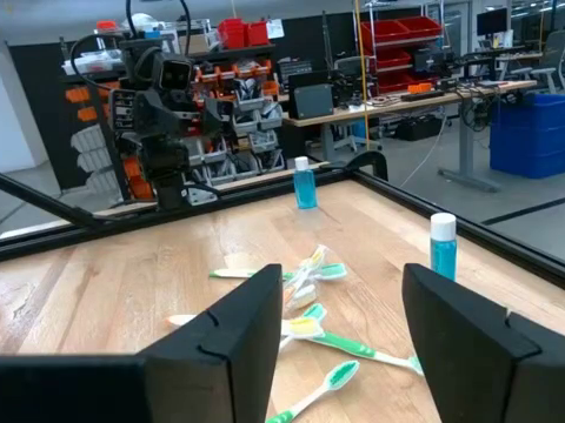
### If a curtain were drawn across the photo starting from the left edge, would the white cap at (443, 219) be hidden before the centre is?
no

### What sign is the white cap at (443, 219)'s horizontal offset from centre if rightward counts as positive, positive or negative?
positive

